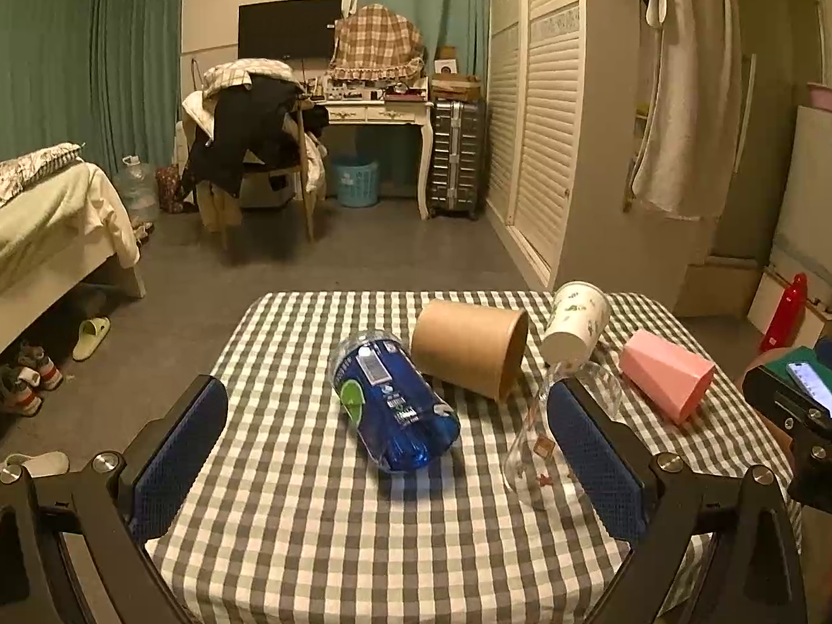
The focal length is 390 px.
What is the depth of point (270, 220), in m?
2.271
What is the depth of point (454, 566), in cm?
19.0
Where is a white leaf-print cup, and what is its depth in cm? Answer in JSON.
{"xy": [575, 326], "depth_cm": 34.3}
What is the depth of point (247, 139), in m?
1.385
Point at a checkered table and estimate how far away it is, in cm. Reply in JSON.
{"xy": [299, 545], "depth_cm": 20.3}
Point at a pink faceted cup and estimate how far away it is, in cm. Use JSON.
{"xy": [666, 374], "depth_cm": 28.1}
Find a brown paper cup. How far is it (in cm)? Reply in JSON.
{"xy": [468, 355], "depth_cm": 30.4}
